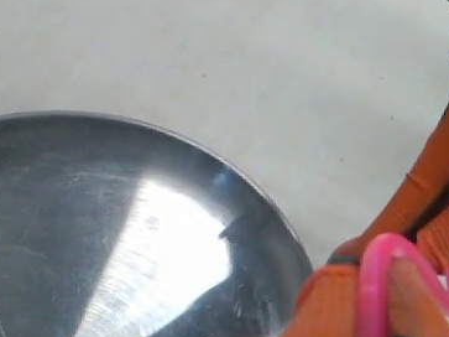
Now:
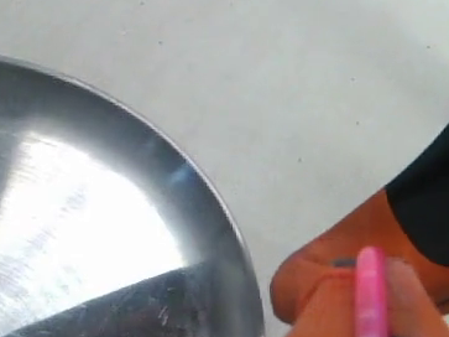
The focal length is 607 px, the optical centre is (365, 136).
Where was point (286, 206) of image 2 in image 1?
[333, 202]
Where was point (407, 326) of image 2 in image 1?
on the gripper
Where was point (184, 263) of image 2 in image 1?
[248, 261]
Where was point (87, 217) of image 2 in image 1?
[162, 234]
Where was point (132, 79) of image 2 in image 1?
[184, 112]
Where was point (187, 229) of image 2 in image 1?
[247, 233]
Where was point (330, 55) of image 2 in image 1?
[357, 59]
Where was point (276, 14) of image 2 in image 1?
[302, 32]
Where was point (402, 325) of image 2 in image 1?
on the gripper
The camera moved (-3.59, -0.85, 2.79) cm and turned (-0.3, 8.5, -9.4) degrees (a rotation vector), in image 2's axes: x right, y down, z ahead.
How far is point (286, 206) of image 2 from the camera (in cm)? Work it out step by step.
Match in image 1: (333, 202)
Lens distortion: small
With the camera's turn undone = (333, 202) rotated by (0.3, -8.5, 9.4) degrees = (231, 186)
Parallax in x = 231 - 286 = -55 px
Pixels from centre = 231 - 365 = -134 px
Depth = (focal length × move right - pixels from centre × move ahead) / parallax = (607 × (-3.59) - (-134) × 2.79) / (-55) = (-2179.13 - (-373.86)) / (-55) = -1805.27 / (-55) = 32.8 cm
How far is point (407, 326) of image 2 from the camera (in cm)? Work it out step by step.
Match in image 1: it moves with the camera, so can't triangulate
Estimated depth ≈ 8.8 cm
